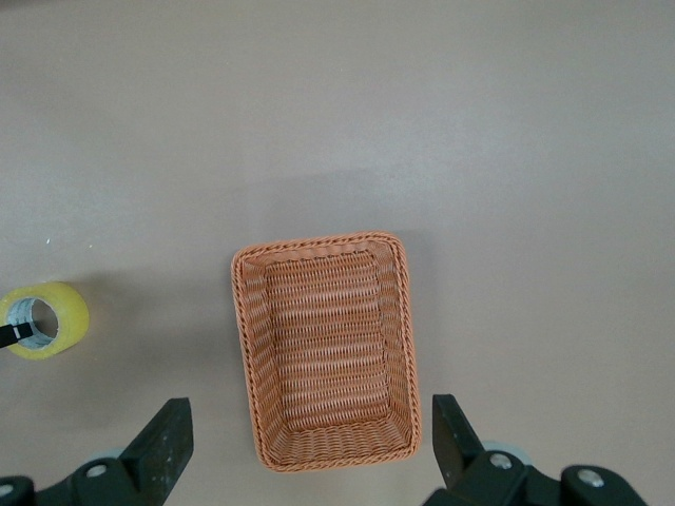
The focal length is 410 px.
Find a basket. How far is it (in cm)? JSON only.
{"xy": [322, 303], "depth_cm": 62.0}
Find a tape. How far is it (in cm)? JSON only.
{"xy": [69, 306], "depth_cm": 60.5}
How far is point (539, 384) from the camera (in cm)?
63.6
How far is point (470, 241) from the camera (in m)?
0.613
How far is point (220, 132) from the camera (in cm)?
59.8
